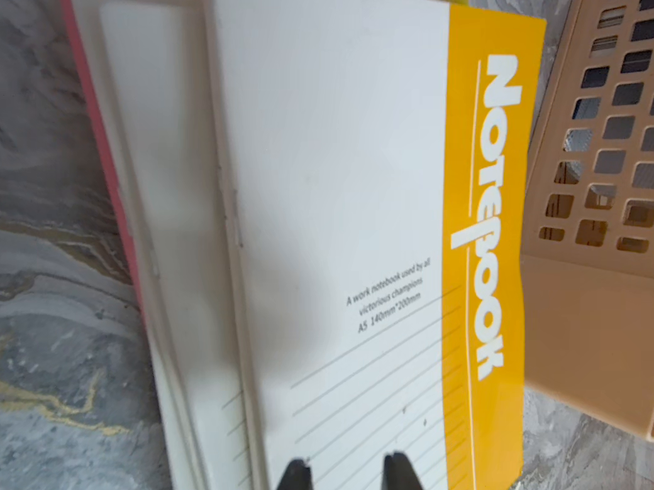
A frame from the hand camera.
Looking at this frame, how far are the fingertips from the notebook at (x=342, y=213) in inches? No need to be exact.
Approximately 2 inches.
